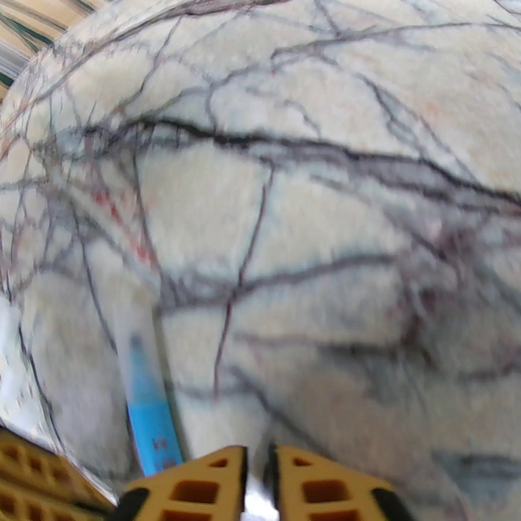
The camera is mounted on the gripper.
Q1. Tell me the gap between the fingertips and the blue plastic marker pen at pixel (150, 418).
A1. 4.5 centimeters

